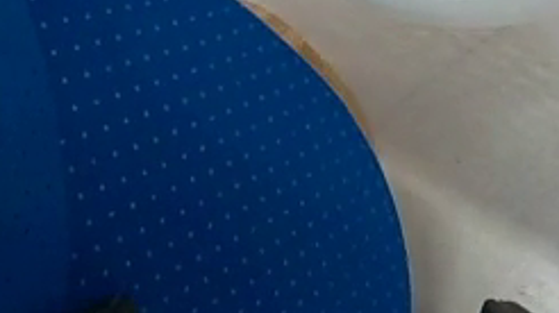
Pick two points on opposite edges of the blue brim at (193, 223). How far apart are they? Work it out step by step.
Actual span ≈ 5.6 cm
Endpoints: (74, 241), (389, 195)
Span in pixels = √((389 − 74)² + (241 − 195)²) = 318 px
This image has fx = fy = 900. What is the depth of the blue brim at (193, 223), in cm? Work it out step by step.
Distance from the camera = focal length × actual span ÷ span in pixels = 900 × 5.6 ÷ 318 = 15.8 cm
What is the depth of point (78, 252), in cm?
13.8
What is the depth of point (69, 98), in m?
0.132
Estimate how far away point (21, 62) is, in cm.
12.5
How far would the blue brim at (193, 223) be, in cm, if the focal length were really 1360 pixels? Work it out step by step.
Distance from the camera = focal length × actual span ÷ span in pixels = 1360 × 5.6 ÷ 318 = 23.9 cm
